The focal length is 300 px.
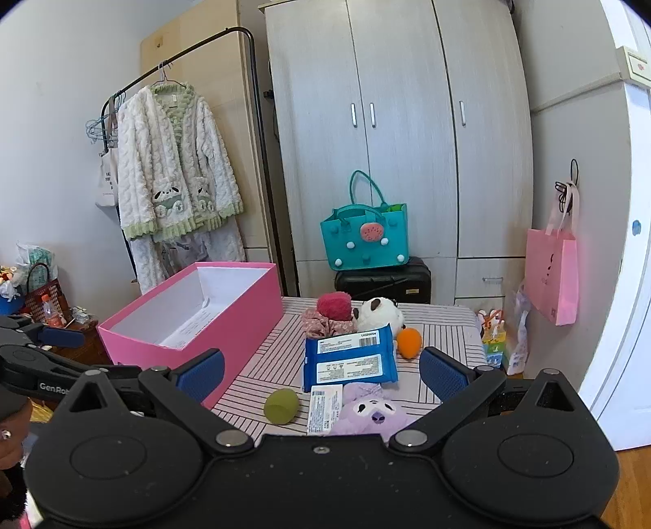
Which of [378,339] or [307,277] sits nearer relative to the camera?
[378,339]

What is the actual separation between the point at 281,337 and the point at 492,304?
111.1 centimetres

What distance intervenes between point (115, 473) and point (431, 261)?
1.301 meters

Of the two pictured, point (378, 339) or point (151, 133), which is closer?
point (378, 339)

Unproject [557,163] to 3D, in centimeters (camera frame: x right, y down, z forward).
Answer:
(84.6, -42.8, 77.4)

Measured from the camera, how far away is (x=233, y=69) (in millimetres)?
1141

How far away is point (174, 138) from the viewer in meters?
1.013

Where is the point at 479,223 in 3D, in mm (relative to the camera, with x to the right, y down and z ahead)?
(654, -245, 1114)

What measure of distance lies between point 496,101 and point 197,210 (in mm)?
1296

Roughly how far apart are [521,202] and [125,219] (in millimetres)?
1541

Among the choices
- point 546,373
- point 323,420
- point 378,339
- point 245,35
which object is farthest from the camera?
point 245,35

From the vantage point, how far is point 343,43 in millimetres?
929

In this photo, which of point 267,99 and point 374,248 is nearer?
point 374,248

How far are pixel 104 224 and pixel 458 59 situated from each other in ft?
6.118

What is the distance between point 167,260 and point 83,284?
1.731 feet

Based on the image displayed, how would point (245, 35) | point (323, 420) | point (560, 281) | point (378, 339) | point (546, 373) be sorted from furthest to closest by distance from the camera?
1. point (245, 35)
2. point (560, 281)
3. point (378, 339)
4. point (323, 420)
5. point (546, 373)

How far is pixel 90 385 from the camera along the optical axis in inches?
2.65

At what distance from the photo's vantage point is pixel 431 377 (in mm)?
114

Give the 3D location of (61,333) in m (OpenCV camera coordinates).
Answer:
(-0.254, 0.050, 0.214)

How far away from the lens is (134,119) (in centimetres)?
84.9

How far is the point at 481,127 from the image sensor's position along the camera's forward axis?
953 mm

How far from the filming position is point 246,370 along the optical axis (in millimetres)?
460

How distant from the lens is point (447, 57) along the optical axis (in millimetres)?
861
